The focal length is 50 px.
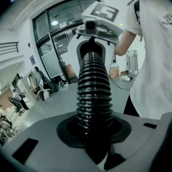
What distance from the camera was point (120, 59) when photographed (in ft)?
5.85

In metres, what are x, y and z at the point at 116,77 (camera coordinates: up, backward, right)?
(0.410, -2.049, 1.360)

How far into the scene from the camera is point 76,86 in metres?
2.29

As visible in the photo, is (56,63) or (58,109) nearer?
(58,109)

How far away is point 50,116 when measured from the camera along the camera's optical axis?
1.25 meters

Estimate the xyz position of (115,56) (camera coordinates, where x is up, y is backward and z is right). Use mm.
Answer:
(1412, -1926, 1358)

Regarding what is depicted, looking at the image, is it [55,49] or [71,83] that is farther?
[71,83]

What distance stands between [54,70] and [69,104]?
1.94m

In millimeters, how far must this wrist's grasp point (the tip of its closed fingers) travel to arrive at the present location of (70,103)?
1540

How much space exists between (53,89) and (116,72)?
307.0 centimetres

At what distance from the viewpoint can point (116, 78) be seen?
1.99m

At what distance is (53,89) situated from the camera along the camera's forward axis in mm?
2321

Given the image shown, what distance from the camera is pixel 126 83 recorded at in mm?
1497

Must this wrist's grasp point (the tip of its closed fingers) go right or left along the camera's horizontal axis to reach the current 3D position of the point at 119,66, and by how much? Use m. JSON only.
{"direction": "right", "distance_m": 1.505}

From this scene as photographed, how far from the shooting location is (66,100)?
1.66 meters

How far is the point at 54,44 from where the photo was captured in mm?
1710

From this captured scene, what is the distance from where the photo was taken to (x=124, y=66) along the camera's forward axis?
189.9 centimetres

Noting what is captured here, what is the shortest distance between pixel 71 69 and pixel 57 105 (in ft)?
5.36

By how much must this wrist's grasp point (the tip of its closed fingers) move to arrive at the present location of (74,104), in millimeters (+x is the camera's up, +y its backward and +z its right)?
(-480, -1307, -371)

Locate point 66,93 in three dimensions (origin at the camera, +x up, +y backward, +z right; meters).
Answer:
(-0.308, -2.043, -0.820)

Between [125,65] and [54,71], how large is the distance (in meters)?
3.47

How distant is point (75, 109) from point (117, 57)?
259.3 cm

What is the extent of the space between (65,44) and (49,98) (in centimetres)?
245.7

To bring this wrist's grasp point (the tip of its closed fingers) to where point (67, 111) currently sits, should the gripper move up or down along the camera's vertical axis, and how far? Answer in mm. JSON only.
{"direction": "down", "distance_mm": 626}

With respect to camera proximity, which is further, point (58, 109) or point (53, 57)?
point (53, 57)
